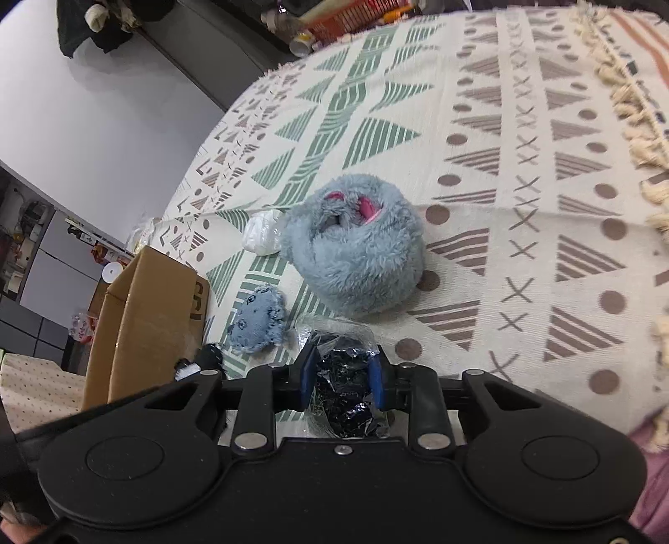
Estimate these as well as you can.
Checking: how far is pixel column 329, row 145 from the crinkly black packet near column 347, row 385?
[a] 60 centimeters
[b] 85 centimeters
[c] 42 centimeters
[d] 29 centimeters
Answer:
d
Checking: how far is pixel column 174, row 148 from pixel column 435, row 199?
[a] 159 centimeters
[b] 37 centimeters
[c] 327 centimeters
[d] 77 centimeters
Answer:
a
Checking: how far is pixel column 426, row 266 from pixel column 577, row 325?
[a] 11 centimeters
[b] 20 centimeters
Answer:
a
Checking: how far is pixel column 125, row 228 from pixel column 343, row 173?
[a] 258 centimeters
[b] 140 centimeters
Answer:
b
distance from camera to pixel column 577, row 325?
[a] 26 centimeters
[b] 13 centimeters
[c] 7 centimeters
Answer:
b
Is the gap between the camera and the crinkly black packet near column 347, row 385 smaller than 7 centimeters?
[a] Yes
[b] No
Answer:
b
